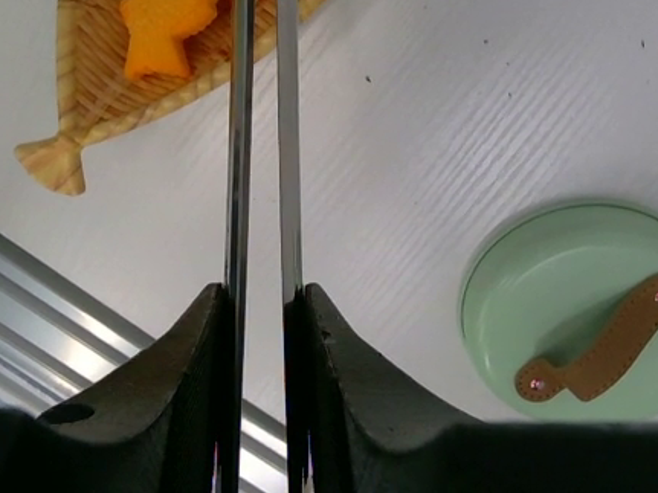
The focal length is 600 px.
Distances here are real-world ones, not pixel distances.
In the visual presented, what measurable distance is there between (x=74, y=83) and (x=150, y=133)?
5.6 centimetres

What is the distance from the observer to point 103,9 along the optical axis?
223mm

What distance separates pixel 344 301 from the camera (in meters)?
0.301

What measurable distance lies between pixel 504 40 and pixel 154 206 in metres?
0.176

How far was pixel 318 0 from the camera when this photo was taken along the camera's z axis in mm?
226

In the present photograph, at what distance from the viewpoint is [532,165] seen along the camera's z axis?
26.4cm

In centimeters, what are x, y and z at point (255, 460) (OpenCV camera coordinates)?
(-4.3, 12.3, 35.0)

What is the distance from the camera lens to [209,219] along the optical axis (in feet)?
0.950

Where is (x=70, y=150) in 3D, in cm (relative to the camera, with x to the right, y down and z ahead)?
(-10.1, -3.8, 22.5)

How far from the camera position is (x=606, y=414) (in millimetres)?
284

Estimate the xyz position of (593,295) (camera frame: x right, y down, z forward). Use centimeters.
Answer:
(11.0, 2.0, 26.0)

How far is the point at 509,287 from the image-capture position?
0.874 ft

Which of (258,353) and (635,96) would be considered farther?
(258,353)

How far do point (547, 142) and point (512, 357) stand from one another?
9.6cm

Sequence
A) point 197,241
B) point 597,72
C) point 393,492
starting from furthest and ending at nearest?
point 197,241 > point 597,72 > point 393,492

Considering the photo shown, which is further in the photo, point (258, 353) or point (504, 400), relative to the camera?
point (258, 353)

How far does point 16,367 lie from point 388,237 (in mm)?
229

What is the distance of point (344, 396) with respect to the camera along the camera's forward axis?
0.081m

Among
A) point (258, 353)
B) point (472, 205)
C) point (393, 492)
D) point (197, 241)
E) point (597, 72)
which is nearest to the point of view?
point (393, 492)

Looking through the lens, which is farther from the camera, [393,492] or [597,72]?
[597,72]

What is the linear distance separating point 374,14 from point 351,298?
0.134 meters

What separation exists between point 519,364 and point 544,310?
0.093 feet

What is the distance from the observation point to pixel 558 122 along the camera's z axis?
25.6 cm
